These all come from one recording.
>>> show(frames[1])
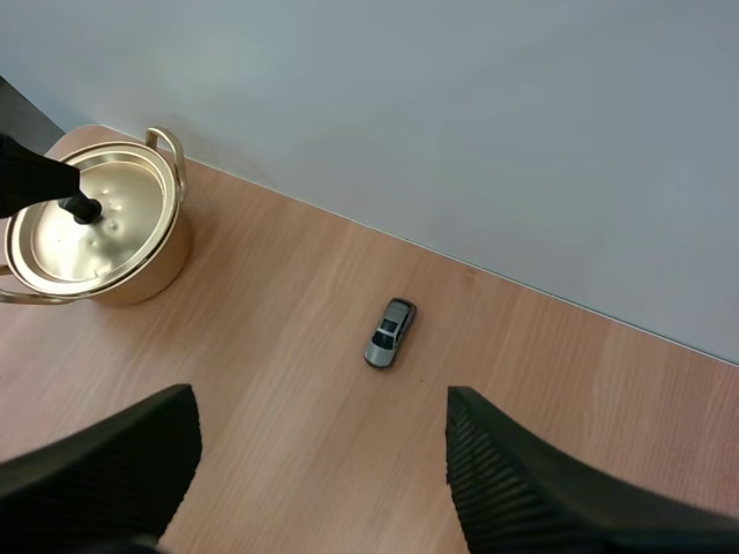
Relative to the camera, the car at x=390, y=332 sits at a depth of 391 mm.
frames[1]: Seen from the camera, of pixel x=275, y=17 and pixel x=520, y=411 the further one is pixel x=520, y=411.
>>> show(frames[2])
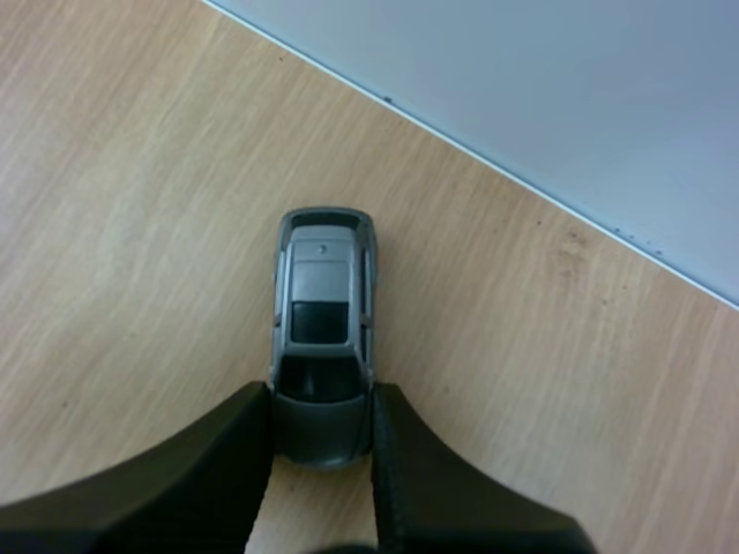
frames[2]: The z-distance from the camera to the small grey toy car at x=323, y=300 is 105 mm.
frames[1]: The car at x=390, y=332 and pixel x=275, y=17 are 250 mm apart.
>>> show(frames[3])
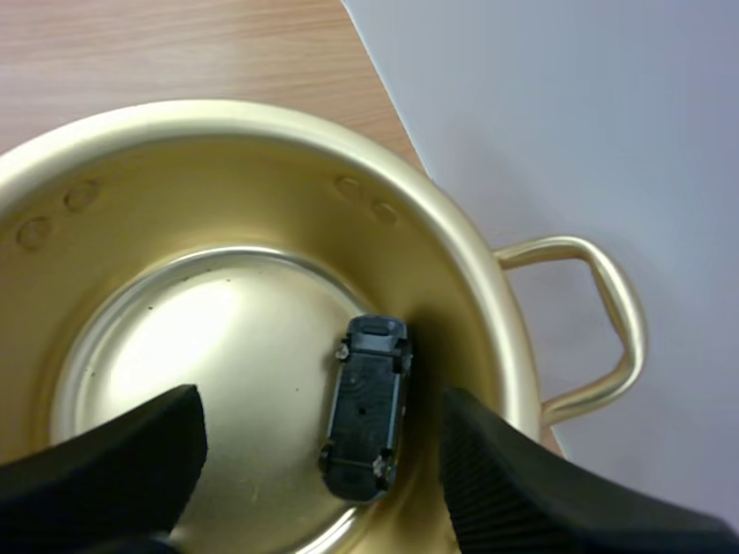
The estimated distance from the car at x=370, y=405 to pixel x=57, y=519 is 107 mm.
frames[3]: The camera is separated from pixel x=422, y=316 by 167 mm.
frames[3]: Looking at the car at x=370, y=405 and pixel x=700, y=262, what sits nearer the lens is pixel x=700, y=262.
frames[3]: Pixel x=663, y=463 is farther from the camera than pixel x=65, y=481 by 92 mm.
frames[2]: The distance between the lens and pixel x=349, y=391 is 104 mm.
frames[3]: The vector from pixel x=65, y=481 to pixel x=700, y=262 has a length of 154 mm.
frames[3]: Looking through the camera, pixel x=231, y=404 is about 169 mm away.
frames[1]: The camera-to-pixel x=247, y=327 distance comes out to 435 mm.
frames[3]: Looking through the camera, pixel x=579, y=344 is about 177 mm away.
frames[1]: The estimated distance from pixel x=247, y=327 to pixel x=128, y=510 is 360 mm.
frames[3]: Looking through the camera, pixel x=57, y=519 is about 65 mm away.
